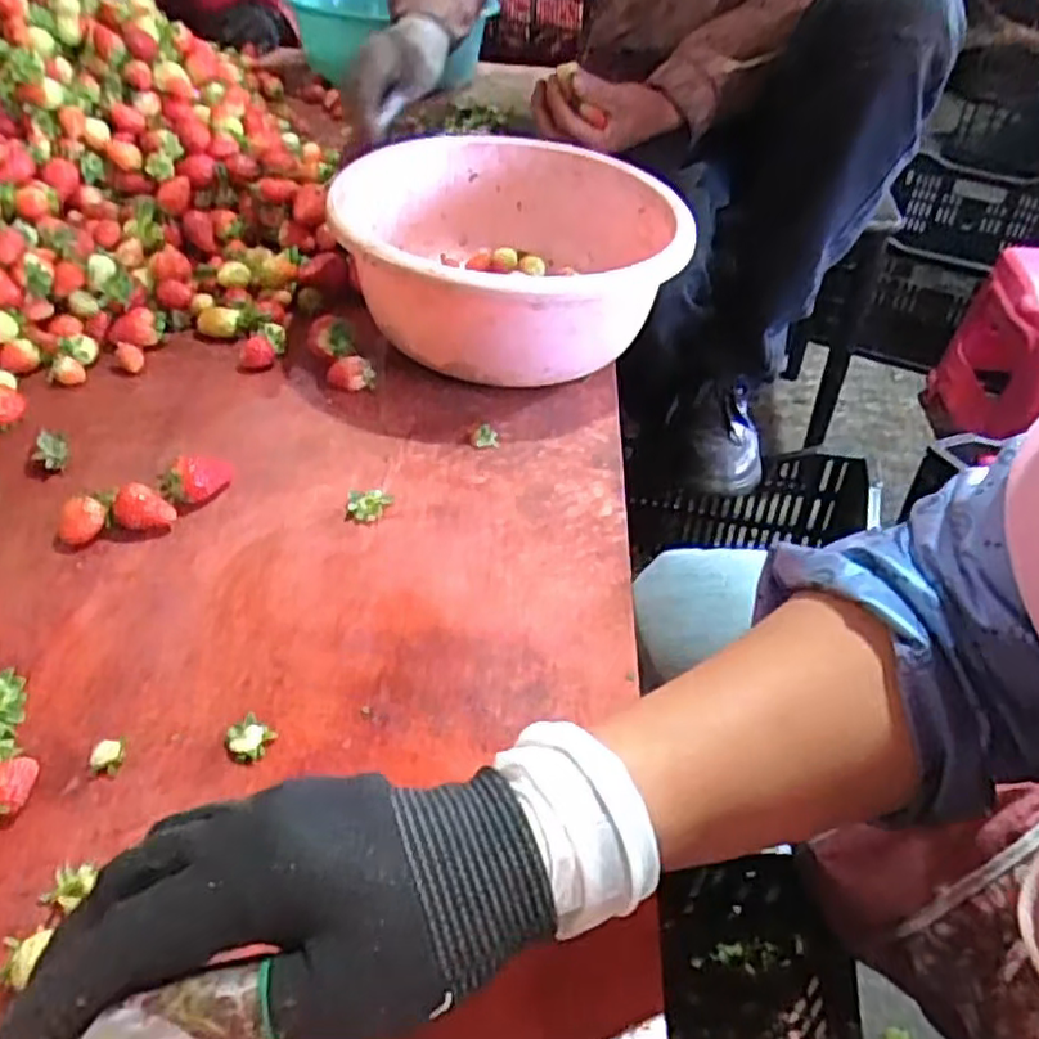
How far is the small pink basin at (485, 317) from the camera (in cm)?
68.9
